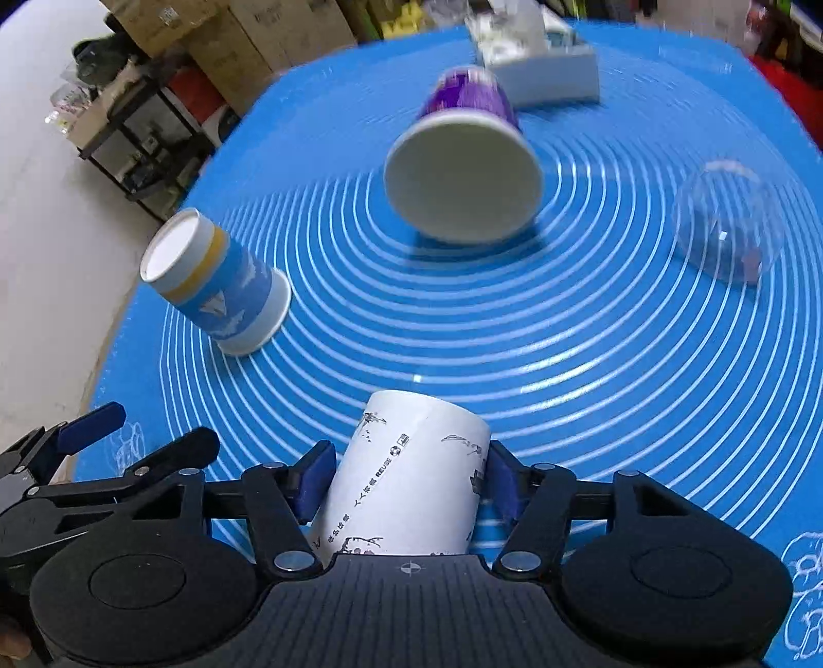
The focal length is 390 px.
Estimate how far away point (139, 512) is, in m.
0.066
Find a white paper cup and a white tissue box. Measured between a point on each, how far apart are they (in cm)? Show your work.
White paper cup: pixel (404, 493), depth ≈ 10.7 cm
White tissue box: pixel (561, 73), depth ≈ 21.5 cm
Difference in the image plane ≈ 28.3 cm
Depth difference = 21.5 - 10.7 = 10.8 cm
Straight-line distance = √(difference in the image plane² + depth difference²) = √(28.3² + 10.8²) = 30.3 cm
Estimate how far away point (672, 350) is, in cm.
15.5
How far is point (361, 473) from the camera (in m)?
0.113
